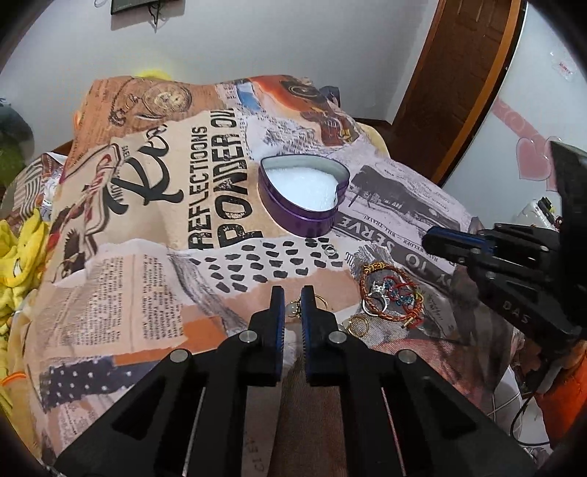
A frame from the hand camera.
Operator: Please give distance of the purple heart-shaped tin near (x=303, y=198) from the wooden door near (x=451, y=81). Use a full sentence.
Robot: Going straight from the purple heart-shaped tin near (x=303, y=198) to the wooden door near (x=451, y=81) covers 197.3 centimeters.
Operator: Tell me how far into the scene the wooden door near (x=451, y=81) sits, measured from the camera. Use a full sentence.
Robot: By my estimate, the wooden door near (x=451, y=81) is 114.0 centimeters from the camera.
Operator: Between the surface at (x=350, y=246) and the surface at (x=257, y=59), which is further from where the shot was taken? Use a full sentence.
Robot: Seen from the camera, of the surface at (x=257, y=59) and the surface at (x=350, y=246) the further one is the surface at (x=257, y=59).
